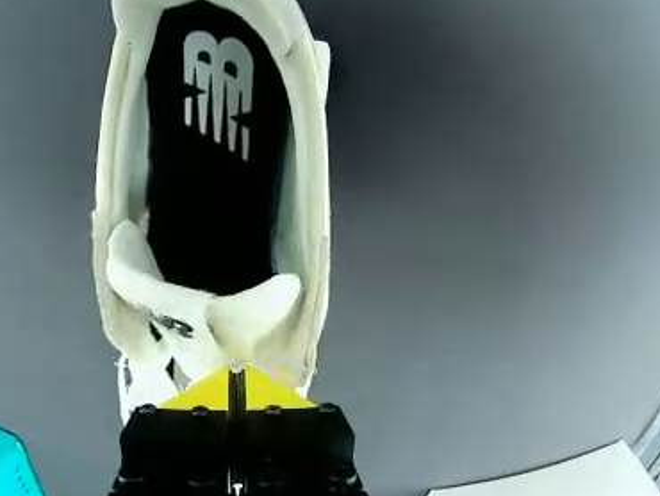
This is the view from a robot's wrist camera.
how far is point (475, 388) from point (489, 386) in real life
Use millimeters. Best guess: 15 millimeters.
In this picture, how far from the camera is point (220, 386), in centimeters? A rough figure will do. Approximately 9 centimeters.
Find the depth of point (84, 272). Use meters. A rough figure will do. 0.20 meters, roughly.
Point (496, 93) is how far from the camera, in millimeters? It's 201 millimeters away.
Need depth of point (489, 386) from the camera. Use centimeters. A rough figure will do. Its depth is about 28 centimeters.
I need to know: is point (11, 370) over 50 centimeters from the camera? No.
